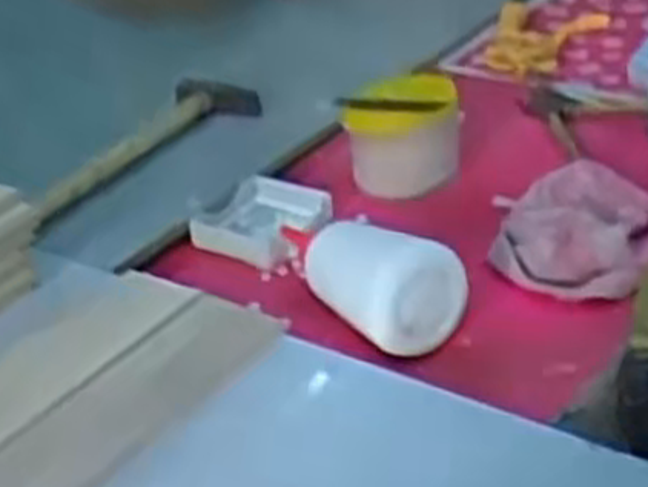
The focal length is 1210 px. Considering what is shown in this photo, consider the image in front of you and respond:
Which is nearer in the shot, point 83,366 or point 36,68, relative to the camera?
point 83,366

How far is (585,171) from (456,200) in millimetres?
100

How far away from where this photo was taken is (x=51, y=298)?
0.739 m

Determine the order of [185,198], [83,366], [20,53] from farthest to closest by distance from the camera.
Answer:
[20,53]
[185,198]
[83,366]

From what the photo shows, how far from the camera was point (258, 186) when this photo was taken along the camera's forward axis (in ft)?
2.837

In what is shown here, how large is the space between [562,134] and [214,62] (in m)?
0.385

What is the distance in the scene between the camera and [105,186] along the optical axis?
0.837 metres

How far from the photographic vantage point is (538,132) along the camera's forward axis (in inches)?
36.19

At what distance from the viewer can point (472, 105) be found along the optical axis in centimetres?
93.1

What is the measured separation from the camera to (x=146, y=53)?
3.762 ft

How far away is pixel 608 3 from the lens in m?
1.144

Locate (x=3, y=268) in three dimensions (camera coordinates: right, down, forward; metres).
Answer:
(-0.197, 0.015, 0.737)

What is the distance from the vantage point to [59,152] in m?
1.185

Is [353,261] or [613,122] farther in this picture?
[613,122]

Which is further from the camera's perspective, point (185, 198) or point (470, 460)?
point (185, 198)

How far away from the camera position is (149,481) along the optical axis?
22.14 inches

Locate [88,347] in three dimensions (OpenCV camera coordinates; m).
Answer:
(-0.137, 0.061, 0.699)

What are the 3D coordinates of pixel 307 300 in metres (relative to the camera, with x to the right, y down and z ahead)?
(-0.010, 0.034, 0.722)

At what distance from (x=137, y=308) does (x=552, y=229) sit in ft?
0.834

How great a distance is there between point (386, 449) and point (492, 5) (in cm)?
72.1

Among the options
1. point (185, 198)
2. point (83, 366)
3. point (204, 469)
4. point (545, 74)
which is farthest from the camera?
point (545, 74)

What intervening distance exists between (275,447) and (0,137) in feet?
2.245

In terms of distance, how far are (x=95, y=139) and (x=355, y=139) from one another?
416mm
